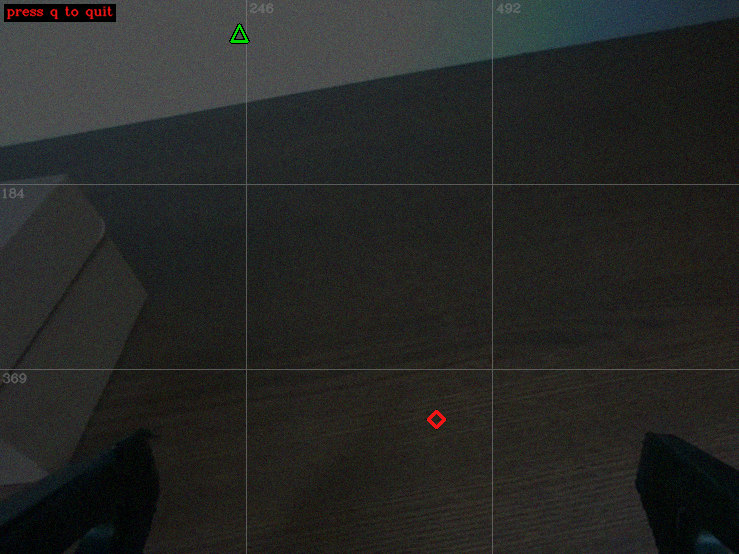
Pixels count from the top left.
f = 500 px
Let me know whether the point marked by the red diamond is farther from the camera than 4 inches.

Yep

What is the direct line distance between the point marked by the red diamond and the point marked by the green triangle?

18.6 inches

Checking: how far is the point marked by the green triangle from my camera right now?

21.3 inches

